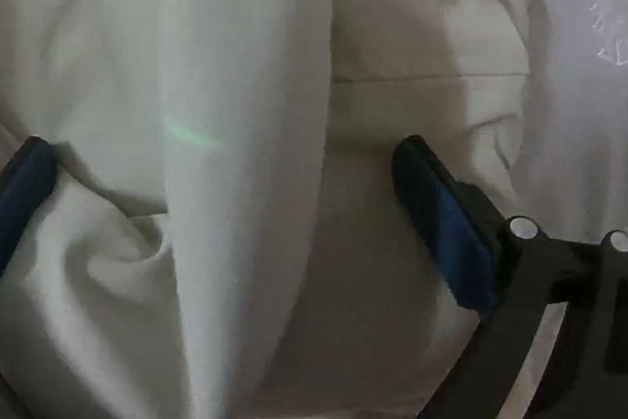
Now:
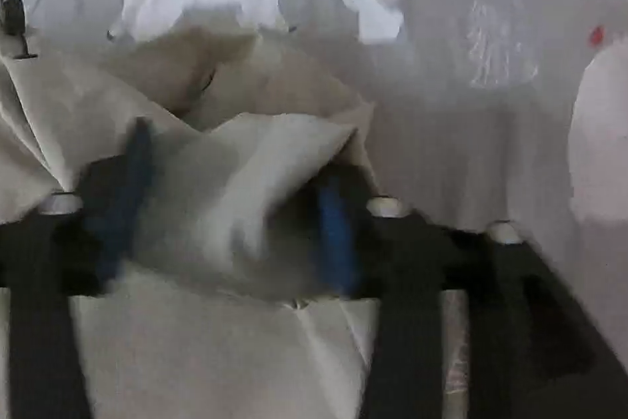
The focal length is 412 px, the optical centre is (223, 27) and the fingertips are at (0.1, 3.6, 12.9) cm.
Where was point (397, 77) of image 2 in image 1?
[537, 24]
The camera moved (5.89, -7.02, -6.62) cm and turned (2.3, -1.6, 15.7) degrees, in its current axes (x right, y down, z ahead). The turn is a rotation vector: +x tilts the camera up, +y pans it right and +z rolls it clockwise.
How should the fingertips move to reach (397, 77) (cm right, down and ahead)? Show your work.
Match in image 1: (537, 24)
Lens distortion: too large to triangulate
Depth by eye ~ 23.4 cm
Right of the camera ~ 10.6 cm
Down from the camera ~ 3.0 cm
From the fingertips = (right, down, depth) - fingertips = (10.6, 3.0, 23.4) - (0.1, 3.6, 12.9) = (10.5, -0.6, 10.5) cm
Between the fingers? no
